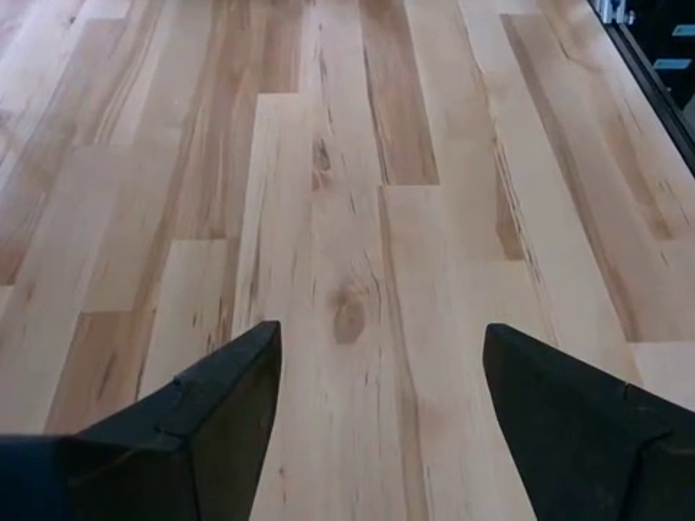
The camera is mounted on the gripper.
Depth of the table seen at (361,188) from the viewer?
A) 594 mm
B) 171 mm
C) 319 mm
C
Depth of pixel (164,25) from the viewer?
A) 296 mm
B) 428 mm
B
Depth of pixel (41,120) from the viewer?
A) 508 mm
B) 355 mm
B
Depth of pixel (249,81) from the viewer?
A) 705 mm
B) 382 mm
B
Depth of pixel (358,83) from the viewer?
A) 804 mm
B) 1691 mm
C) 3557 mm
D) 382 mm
D
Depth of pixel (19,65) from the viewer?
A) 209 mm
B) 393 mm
B
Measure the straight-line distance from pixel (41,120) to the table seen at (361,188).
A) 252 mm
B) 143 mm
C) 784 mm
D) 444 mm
A
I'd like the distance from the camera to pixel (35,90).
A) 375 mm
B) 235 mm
A
